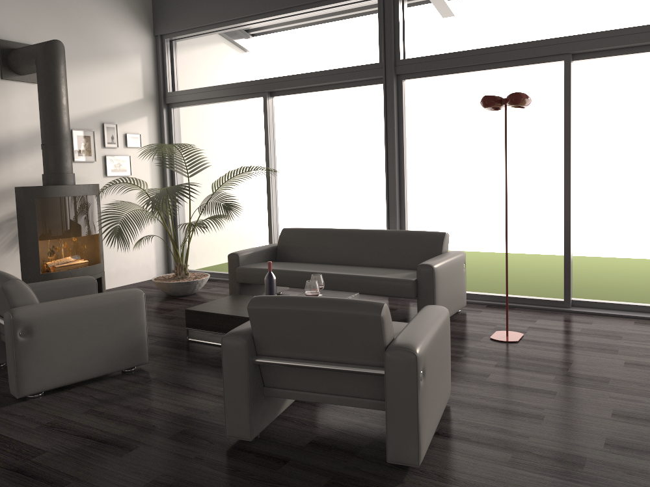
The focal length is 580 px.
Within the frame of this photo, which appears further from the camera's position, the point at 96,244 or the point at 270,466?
the point at 96,244

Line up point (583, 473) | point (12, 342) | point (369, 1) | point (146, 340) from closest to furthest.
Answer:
point (583, 473) → point (12, 342) → point (146, 340) → point (369, 1)

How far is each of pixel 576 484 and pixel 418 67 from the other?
4.12m

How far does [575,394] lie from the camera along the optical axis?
10.6ft

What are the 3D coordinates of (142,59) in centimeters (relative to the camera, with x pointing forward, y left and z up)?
(704, 226, 228)

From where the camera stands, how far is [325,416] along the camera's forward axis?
306 cm

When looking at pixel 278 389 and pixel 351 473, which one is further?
pixel 278 389

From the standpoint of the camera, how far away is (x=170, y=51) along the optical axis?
7293 mm

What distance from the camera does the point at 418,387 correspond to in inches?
94.9

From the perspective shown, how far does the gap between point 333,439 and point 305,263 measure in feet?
9.54

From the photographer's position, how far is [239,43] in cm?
858

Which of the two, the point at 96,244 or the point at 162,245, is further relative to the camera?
the point at 162,245

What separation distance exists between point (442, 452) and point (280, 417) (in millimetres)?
871

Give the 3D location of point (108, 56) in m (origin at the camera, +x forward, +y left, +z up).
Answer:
(6.62, 2.52, 2.17)

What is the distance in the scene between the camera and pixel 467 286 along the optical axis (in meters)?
6.27

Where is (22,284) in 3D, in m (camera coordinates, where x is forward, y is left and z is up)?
(3.46, 1.81, -0.24)

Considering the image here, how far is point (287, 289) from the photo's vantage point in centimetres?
623

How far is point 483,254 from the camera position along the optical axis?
8.53 meters

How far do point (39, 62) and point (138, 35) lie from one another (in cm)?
190

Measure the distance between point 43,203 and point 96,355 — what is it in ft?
7.51

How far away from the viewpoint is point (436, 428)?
288cm

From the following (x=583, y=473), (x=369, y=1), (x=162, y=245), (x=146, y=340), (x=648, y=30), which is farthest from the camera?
(x=162, y=245)

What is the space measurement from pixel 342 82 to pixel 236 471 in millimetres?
4423
